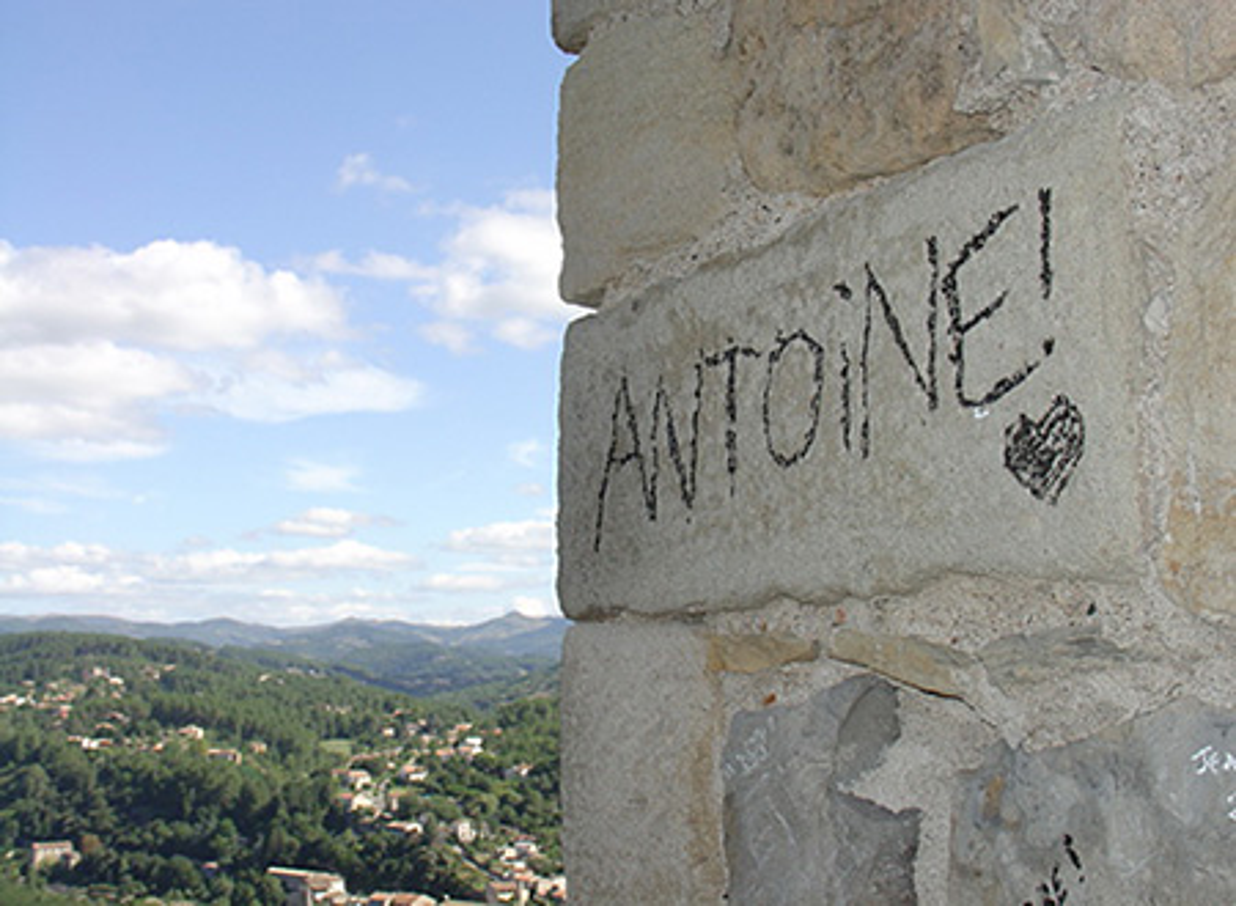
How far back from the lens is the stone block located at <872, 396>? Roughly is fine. 116cm
